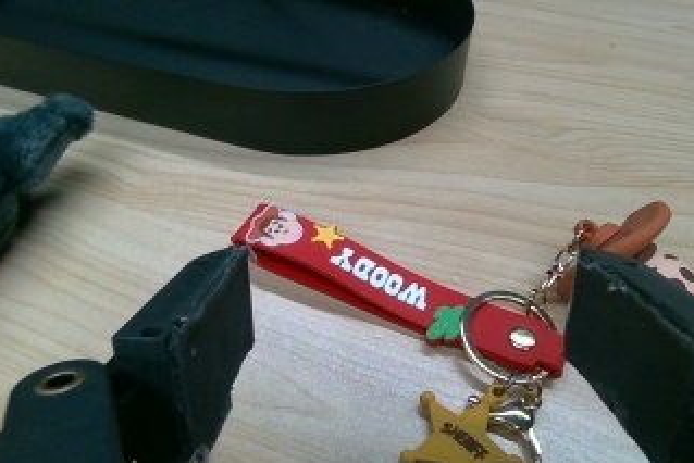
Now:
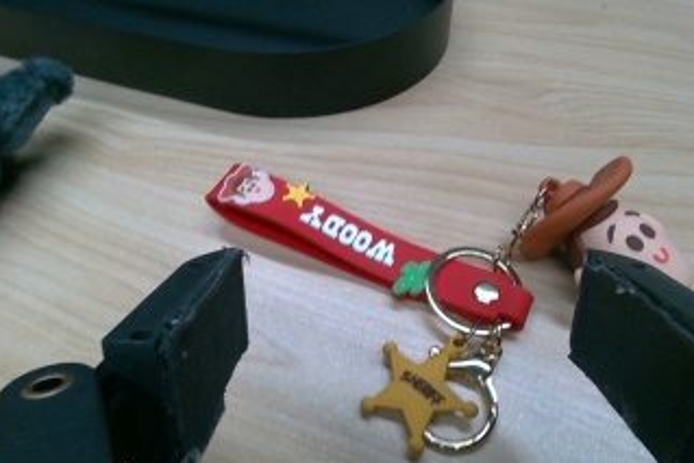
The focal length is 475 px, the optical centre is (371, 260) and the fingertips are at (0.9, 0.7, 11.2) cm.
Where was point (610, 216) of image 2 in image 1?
[649, 259]
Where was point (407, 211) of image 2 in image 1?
[434, 252]
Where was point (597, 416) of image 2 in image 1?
out of view
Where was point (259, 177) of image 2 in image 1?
[287, 217]
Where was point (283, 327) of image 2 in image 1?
[315, 374]
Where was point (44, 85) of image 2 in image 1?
[65, 122]
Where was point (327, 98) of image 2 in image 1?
[348, 136]
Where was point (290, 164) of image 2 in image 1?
[312, 202]
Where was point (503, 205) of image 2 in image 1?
[530, 246]
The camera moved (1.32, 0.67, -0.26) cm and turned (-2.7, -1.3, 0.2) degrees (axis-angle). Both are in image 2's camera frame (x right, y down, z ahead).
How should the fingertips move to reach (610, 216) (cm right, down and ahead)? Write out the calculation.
Same point in image 1: (649, 259)
Lens distortion: small
With the camera's turn undone = (649, 259) rotated by (2.7, 1.3, -0.2) degrees = (664, 235)
Disparity in x = 664 − 610 = 54 px
Pixels from centre = 664 − 371 = 293 px
Depth = (focal length × move right − pixels from centre × move ahead) ÷ disparity = (475 × 1.32 − 293 × (-0.26)) ÷ 54 = (627 − (-76.18)) ÷ 54 = 703.18 ÷ 54 = 13.0 cm
Right of the camera = (x − centre x) × depth ÷ focal length = (610 − 371) × 13.0 ÷ 475 = 6.5 cm
Down from the camera = (y − centre y) × depth ÷ focal length = (216 − 260) × 13.0 ÷ 475 = -1.2 cm
Offset = (right, down, depth) − fingertips = (6.5, -1.2, 13.0) − (0.9, 0.7, 11.2) = (5.6, -1.9, 1.8) cm
Between the fingers? no
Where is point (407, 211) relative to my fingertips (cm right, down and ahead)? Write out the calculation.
Same point in image 1: (434, 252)
Lens distortion: small
With the camera's turn undone = (434, 252) rotated by (2.7, 1.3, -0.2) degrees = (445, 229)
Disparity in x = 445 − 407 = 38 px
Pixels from centre = 445 − 371 = 74 px
Depth = (focal length × move right − pixels from centre × move ahead) ÷ disparity = (475 × 1.32 − 74 × (-0.26)) ÷ 38 = (627 − (-19.24)) ÷ 38 = 646.24 ÷ 38 = 17.0 cm
Right of the camera = (x − centre x) × depth ÷ focal length = (407 − 371) × 17.0 ÷ 475 = 1.3 cm
Down from the camera = (y − centre y) × depth ÷ focal length = (211 − 260) × 17.0 ÷ 475 = -1.8 cm
Offset = (right, down, depth) − fingertips = (1.3, -1.8, 17.0) − (0.9, 0.7, 11.2) = (0.4, -2.5, 5.8) cm
Between the fingers? no
